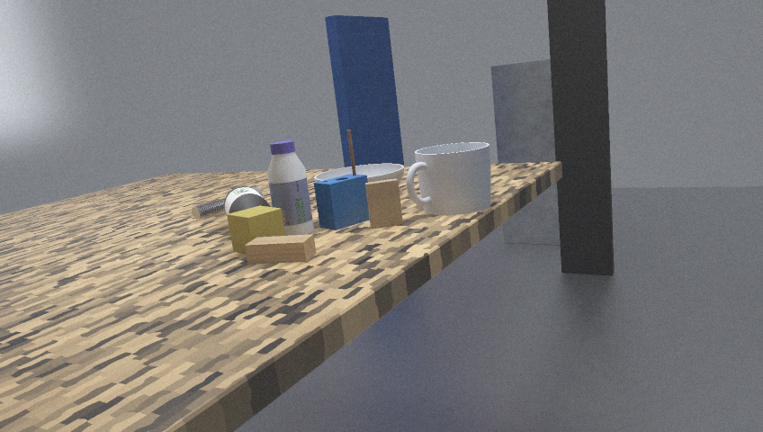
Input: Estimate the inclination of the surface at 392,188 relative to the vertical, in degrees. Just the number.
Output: 0
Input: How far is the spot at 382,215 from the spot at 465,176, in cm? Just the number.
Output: 11.5
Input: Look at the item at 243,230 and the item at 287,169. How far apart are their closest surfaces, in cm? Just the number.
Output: 2.2
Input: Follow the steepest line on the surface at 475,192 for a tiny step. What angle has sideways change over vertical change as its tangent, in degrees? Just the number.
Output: 4
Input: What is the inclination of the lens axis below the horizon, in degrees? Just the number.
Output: 13
